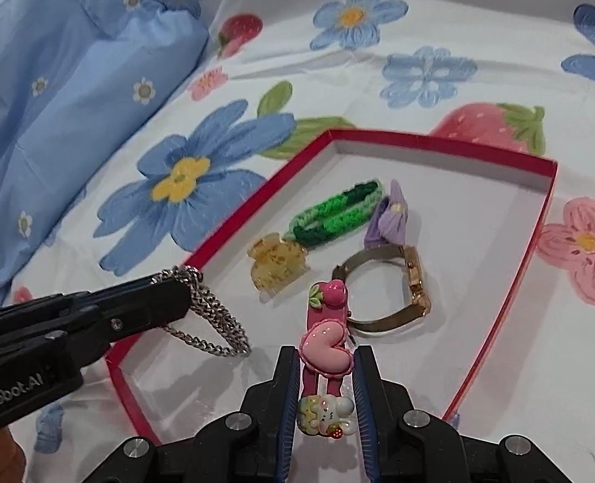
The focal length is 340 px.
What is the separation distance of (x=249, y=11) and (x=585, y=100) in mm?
537

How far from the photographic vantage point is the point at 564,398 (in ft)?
0.362

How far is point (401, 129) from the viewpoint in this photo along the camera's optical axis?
0.311 m

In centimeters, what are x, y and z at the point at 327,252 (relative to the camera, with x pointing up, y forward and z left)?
(-0.8, 23.9, -2.1)

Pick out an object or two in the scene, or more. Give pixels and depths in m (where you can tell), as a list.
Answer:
- purple tie (390, 221)
- silver chain (211, 326)
- blue pillow (41, 56)
- pink heart hair clip (324, 342): 0.115 m
- red-rimmed white tray (545, 199)
- gold watch (399, 287): 0.195 m

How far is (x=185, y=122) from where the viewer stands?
0.487 meters

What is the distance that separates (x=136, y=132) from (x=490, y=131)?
21.70 inches

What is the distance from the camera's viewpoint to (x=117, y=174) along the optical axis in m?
0.482

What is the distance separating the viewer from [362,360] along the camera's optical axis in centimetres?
10.6

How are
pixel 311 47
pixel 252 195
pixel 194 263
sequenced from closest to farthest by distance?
pixel 194 263, pixel 252 195, pixel 311 47

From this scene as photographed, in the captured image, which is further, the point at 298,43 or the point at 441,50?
the point at 298,43

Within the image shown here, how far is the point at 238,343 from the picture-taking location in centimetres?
19.7

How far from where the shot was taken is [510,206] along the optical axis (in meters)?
0.198

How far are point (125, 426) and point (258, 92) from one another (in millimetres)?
428

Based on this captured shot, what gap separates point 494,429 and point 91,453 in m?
0.226

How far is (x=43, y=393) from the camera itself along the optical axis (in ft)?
0.222

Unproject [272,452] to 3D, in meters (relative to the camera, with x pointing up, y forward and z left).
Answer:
(-0.049, 0.069, 0.007)

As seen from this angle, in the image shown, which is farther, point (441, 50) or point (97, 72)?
point (97, 72)
